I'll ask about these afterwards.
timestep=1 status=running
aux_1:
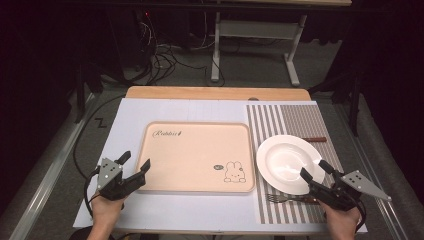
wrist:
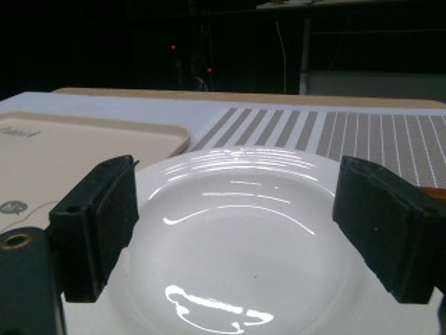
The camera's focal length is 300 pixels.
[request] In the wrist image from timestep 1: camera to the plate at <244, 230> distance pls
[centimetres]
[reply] Approximately 22.6 centimeters.
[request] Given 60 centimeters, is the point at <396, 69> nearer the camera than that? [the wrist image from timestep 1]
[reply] No.
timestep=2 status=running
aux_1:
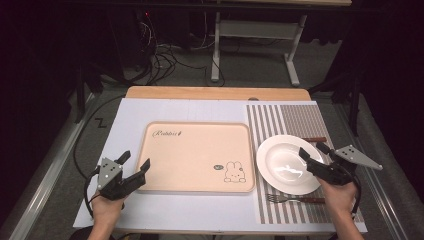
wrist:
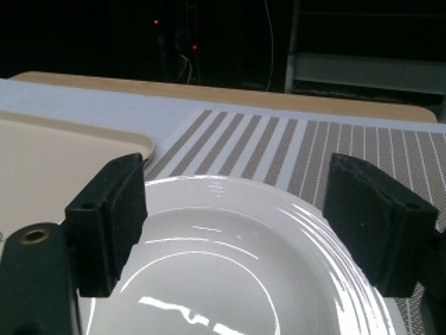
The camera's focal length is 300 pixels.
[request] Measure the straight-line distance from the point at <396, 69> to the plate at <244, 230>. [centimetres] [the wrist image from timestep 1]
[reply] Approximately 156.4 centimeters.
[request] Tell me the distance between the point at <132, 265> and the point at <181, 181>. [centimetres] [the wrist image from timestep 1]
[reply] Approximately 7.8 centimeters.
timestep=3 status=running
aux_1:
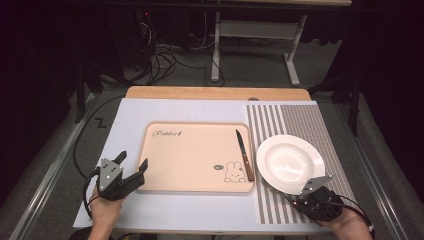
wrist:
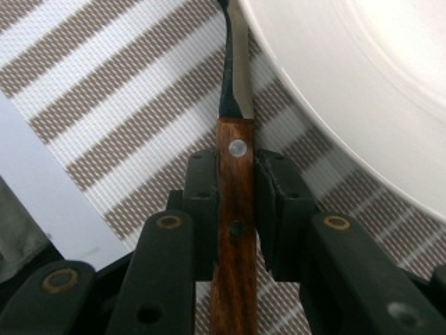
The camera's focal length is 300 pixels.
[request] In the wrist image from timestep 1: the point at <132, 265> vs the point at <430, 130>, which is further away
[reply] The point at <430, 130>.
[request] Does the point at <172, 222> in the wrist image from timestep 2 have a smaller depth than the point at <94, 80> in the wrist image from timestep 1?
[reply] Yes.
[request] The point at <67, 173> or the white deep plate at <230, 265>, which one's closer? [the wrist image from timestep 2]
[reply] The white deep plate at <230, 265>.
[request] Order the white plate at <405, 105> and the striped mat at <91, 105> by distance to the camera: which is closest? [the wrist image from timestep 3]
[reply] The white plate.
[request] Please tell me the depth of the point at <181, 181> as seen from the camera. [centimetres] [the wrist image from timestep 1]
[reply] Approximately 24.7 centimeters.
